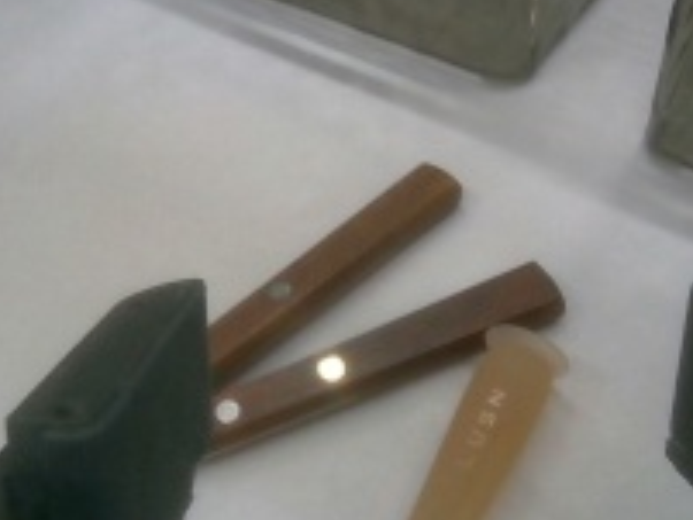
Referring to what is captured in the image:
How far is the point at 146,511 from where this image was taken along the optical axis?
7.7 centimetres

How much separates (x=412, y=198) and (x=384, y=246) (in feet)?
0.056

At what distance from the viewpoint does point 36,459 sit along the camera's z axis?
66 millimetres

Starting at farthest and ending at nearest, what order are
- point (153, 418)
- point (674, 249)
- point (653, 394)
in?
point (674, 249) > point (653, 394) > point (153, 418)

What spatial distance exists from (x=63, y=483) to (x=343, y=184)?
17.5 centimetres

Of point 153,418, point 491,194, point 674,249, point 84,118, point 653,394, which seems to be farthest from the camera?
point 84,118

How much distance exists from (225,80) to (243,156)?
40 mm

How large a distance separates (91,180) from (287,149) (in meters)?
0.066

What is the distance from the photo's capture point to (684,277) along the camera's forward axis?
197 millimetres

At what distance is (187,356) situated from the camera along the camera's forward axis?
0.090 meters

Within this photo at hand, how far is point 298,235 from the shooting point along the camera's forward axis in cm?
22.5

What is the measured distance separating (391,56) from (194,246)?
0.100 meters

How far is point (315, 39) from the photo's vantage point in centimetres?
28.0

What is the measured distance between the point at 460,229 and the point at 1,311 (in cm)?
13.6

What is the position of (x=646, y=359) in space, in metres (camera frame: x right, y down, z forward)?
(0.075, 0.025, 0.185)

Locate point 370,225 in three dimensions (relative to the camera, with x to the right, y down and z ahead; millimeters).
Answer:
(7, -9, 208)

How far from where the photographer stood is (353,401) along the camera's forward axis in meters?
0.189

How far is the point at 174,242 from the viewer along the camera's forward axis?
0.752 ft

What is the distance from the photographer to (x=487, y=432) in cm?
16.1

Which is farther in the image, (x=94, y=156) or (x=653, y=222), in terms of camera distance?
(x=94, y=156)

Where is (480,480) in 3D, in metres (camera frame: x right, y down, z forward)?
(0.029, 0.047, 0.157)

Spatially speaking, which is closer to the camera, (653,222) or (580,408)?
(580,408)

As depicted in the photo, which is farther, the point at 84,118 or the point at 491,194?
the point at 84,118
